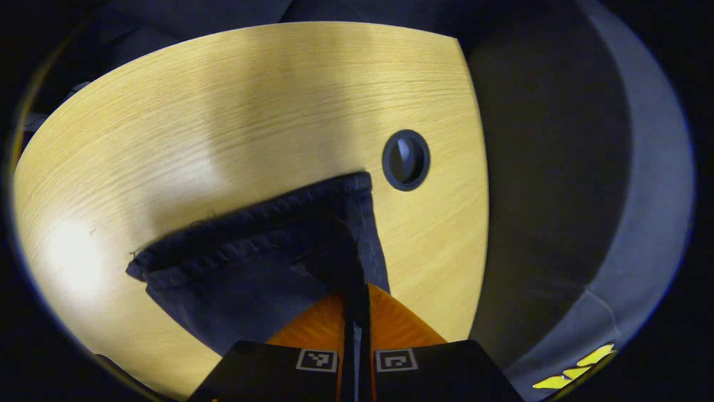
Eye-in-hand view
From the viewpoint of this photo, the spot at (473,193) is 26.3 centimeters away.
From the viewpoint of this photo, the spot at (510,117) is 20.3 centimeters away.
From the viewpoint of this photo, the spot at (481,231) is 29.7 centimeters away.
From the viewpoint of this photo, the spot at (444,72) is 20.2 centimeters away.
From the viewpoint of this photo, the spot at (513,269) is 27.1 centimeters away.
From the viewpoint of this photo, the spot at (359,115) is 16.6 centimeters away.
